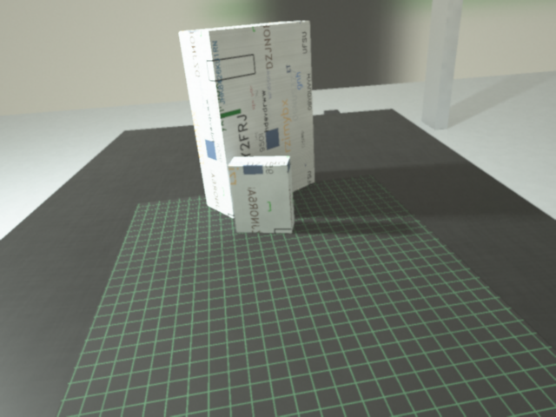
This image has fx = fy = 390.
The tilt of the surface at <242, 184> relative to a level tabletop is 90°.
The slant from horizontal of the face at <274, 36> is 90°.
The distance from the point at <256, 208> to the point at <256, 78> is 14.6 cm.
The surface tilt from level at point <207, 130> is 90°.
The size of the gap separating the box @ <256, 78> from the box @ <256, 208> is 1.4 cm.
